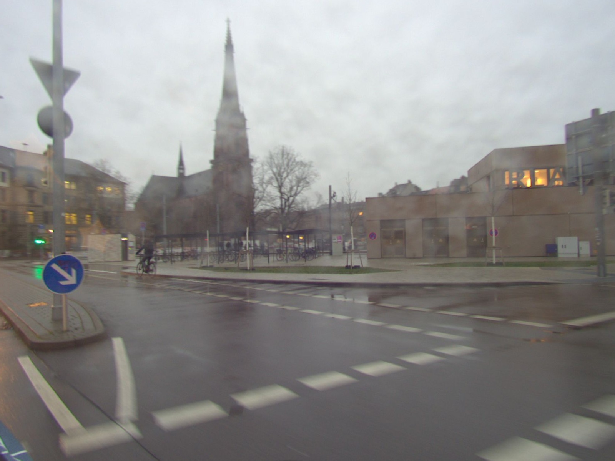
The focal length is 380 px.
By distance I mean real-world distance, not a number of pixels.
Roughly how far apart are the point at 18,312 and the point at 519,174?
29.2 meters

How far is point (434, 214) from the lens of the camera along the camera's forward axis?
2827 centimetres

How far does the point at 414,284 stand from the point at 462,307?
17335 mm

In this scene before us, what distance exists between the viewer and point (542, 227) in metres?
27.0

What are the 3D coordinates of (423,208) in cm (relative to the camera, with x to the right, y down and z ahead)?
(846, -160, 2842)

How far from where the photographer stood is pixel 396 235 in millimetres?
29097

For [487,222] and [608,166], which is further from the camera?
[487,222]

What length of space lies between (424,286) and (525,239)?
60.8ft

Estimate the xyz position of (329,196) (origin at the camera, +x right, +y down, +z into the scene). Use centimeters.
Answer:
(218, -343, 3945)

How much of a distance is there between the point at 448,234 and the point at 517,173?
7455 millimetres

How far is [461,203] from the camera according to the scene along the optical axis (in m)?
28.0

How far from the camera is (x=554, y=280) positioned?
44.3ft

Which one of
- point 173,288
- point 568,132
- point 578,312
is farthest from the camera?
point 578,312

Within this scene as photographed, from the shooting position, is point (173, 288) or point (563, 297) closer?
point (173, 288)

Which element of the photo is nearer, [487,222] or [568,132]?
[568,132]

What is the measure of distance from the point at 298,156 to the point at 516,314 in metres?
54.7

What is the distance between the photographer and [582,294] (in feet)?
86.1

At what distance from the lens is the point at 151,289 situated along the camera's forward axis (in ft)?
57.1

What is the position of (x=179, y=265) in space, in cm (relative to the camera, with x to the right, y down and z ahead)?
(-1090, 286, 3220)

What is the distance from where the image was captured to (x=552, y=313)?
26308mm

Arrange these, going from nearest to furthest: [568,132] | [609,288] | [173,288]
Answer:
1. [173,288]
2. [609,288]
3. [568,132]

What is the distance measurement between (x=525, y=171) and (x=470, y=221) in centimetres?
485

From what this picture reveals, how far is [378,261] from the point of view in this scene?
28806mm
